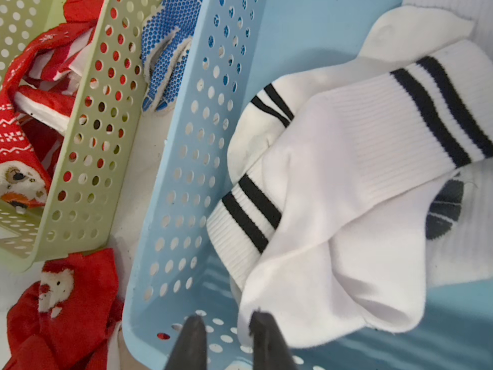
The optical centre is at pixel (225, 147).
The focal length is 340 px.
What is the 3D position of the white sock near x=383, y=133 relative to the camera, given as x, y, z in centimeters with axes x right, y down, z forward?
(9.3, -0.4, 19.8)

